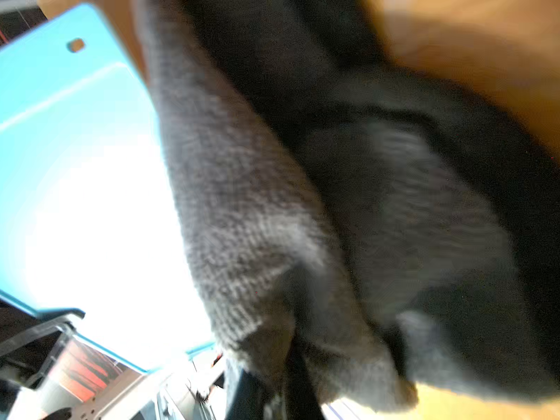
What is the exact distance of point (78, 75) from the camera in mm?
105

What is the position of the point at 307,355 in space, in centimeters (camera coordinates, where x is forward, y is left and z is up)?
(8.2, -0.9, -4.7)

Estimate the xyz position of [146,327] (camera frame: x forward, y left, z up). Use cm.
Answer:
(24.4, 14.6, -11.9)

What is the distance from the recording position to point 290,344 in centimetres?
8.1

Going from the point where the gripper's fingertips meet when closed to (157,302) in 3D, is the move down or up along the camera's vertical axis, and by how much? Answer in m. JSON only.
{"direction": "down", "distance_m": 0.036}

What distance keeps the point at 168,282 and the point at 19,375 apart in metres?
0.15

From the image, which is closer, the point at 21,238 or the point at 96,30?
the point at 96,30

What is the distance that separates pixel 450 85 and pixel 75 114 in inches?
6.14

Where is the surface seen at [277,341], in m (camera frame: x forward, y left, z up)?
(0.072, 0.001, -0.037)

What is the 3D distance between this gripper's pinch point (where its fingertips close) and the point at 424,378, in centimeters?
5.8

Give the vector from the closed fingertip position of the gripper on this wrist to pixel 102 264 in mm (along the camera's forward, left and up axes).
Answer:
(86, 138, 8)

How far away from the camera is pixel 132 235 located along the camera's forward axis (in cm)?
17.2

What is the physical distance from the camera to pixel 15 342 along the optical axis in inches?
7.04

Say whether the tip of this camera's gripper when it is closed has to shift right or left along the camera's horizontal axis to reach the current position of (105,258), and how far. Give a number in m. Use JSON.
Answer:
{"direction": "left", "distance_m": 0.133}

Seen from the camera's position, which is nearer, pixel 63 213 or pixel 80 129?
pixel 80 129

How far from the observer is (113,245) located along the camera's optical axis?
0.17 m

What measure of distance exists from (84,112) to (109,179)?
3.9 centimetres

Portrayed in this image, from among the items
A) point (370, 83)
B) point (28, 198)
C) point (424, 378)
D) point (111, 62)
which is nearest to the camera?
point (370, 83)

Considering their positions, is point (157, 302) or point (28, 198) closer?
point (28, 198)

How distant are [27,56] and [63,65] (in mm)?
15

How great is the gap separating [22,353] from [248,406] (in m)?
0.26

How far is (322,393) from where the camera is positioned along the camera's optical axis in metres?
0.09

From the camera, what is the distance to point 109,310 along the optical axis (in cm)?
21.4

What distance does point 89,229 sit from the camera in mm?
158

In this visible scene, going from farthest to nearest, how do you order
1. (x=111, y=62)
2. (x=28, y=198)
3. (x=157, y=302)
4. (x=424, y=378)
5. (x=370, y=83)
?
(x=157, y=302)
(x=28, y=198)
(x=111, y=62)
(x=424, y=378)
(x=370, y=83)

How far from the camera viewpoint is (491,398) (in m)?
0.08

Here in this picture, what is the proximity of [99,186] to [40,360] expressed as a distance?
0.19m
